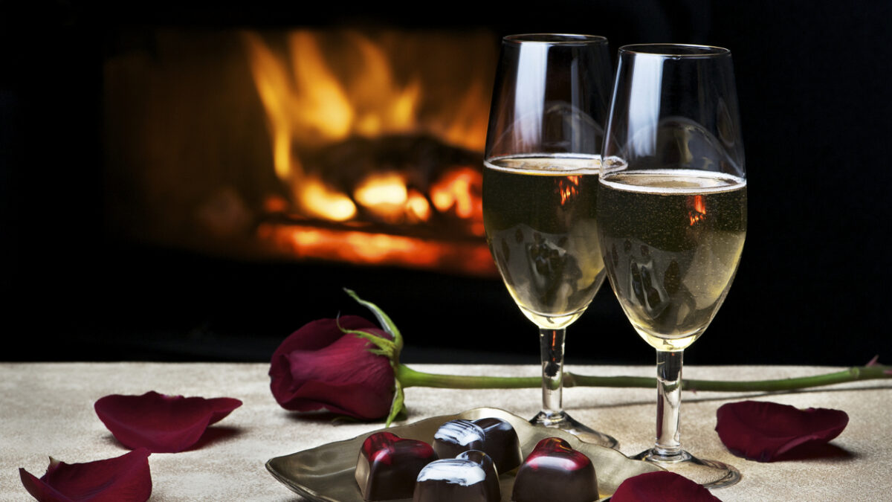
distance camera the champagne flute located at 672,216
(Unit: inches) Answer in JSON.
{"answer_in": 23.1}
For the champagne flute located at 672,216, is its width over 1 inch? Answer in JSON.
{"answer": true}
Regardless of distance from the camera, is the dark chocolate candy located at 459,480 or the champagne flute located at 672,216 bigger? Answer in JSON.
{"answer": "champagne flute"}
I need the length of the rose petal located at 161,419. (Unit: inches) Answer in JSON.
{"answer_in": 2.5}
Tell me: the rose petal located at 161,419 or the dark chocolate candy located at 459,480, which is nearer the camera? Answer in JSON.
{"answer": "dark chocolate candy"}
